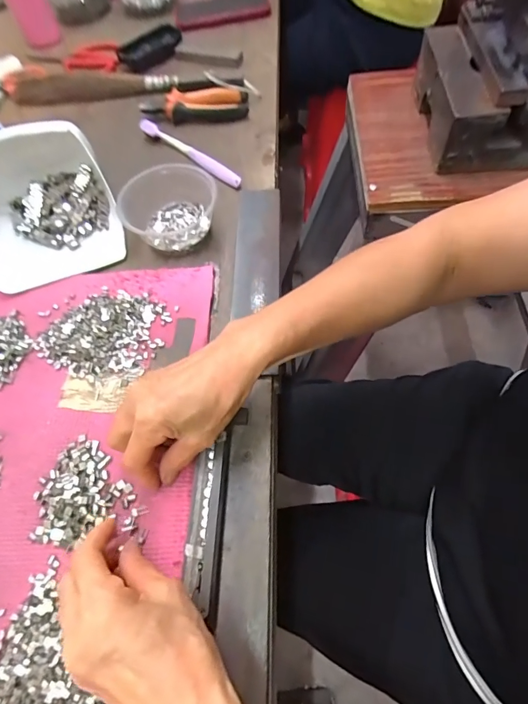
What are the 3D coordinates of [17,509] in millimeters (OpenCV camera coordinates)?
(-202, 130, 333)

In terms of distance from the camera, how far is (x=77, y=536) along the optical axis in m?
0.315

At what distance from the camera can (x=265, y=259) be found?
441mm

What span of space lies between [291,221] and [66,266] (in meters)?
1.142

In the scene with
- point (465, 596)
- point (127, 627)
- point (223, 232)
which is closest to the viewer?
point (127, 627)

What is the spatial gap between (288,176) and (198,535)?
4.565 feet

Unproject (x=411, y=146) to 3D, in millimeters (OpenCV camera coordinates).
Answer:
(208, -290, 573)

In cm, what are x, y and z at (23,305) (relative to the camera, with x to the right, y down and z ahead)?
(-25.6, -5.0, 43.2)

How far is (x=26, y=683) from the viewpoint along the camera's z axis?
0.269 m

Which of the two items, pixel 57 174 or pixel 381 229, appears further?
pixel 381 229

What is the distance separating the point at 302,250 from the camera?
3.401 ft

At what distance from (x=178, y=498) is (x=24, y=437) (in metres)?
0.155

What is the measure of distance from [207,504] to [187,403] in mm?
83

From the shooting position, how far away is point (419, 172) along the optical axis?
0.549 metres

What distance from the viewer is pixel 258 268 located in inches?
17.23

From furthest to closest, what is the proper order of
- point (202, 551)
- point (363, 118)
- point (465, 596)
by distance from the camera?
point (363, 118) > point (465, 596) > point (202, 551)

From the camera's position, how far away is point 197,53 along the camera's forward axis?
65.0cm

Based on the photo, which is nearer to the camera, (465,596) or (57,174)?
(465,596)

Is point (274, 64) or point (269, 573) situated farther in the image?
point (274, 64)

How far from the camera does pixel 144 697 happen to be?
0.213 meters

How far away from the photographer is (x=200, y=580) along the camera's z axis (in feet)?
0.936

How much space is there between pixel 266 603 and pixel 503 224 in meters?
0.324

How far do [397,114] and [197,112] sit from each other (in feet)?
0.978
